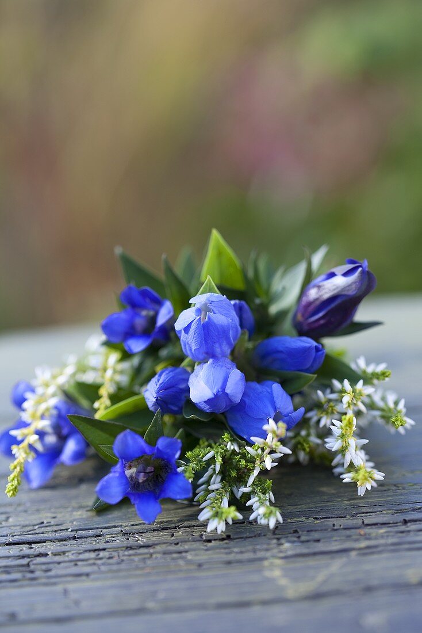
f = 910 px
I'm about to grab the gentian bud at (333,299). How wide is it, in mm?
About 25 millimeters.
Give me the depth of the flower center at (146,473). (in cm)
About 36.9 centimeters.
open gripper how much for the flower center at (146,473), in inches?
About 0.7 inches.
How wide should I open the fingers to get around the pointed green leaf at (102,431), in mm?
About 16 millimeters.
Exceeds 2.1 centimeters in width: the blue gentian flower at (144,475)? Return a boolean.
True
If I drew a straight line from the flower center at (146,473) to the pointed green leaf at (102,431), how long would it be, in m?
About 0.031 meters.
